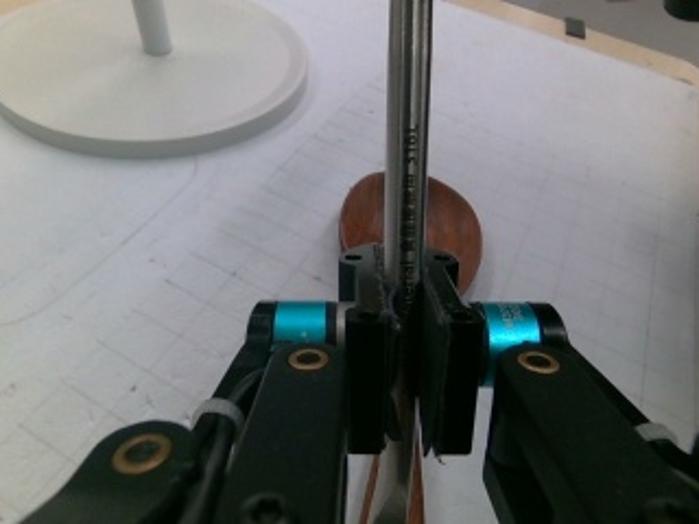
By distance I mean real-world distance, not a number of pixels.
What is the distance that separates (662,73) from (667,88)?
0.065 metres

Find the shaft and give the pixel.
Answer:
(405,143)

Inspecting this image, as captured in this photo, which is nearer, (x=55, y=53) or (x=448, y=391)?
(x=448, y=391)

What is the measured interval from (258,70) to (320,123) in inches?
2.28

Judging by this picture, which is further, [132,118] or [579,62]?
[579,62]

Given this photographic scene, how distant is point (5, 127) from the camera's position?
10.71 inches

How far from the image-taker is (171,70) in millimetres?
308

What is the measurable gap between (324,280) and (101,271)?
0.104m

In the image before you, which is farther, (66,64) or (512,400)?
(66,64)

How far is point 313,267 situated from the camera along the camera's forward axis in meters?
0.235

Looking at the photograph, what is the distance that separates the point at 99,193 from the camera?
249 millimetres

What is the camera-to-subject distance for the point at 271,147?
290 mm

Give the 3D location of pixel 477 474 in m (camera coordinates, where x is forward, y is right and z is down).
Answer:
(0.181, 0.049, 0.082)

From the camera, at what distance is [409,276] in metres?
0.092

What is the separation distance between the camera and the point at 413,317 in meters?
0.091

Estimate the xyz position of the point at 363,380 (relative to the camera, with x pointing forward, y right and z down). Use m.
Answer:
(0.079, 0.002, 0.020)

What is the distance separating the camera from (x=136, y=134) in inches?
10.42

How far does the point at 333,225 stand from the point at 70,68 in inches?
7.94
